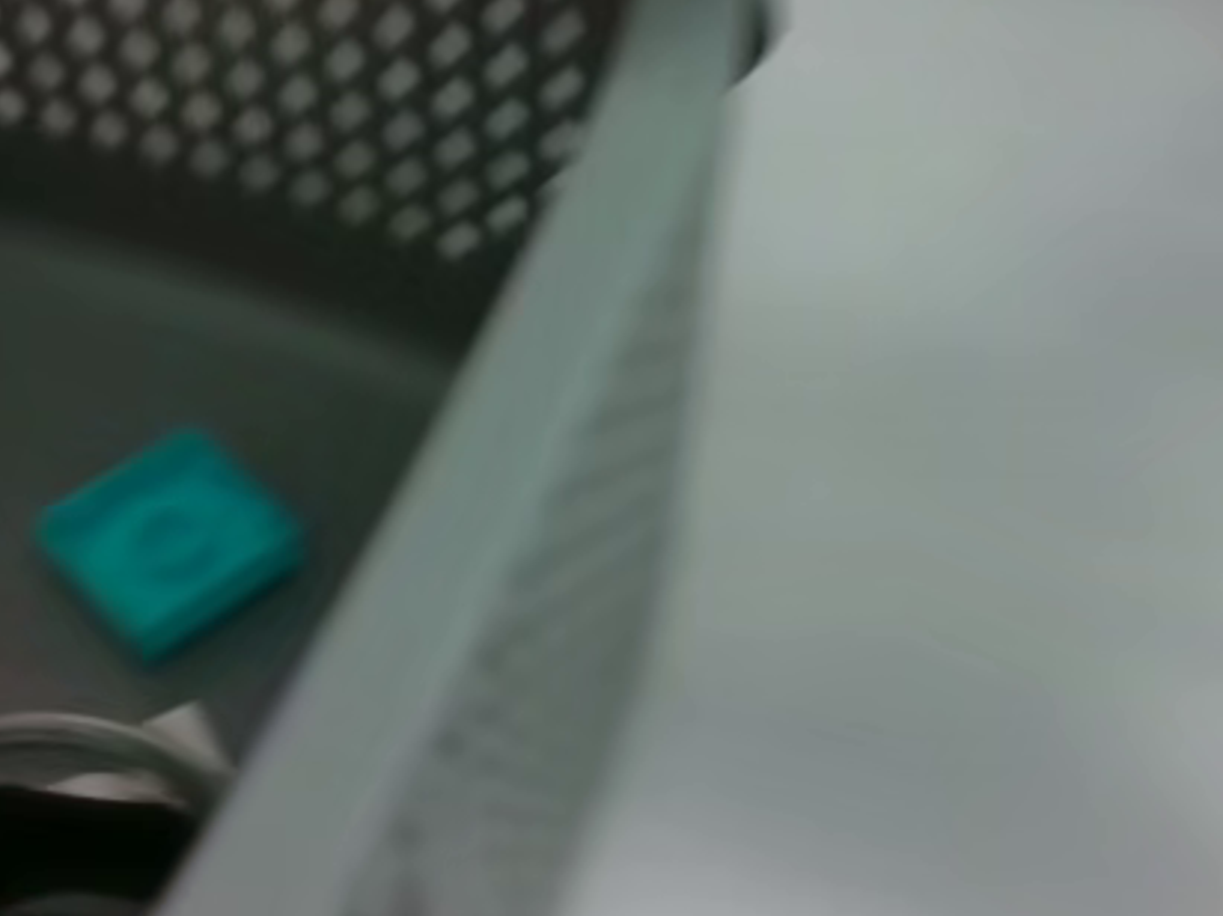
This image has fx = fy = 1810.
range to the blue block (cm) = 30.7
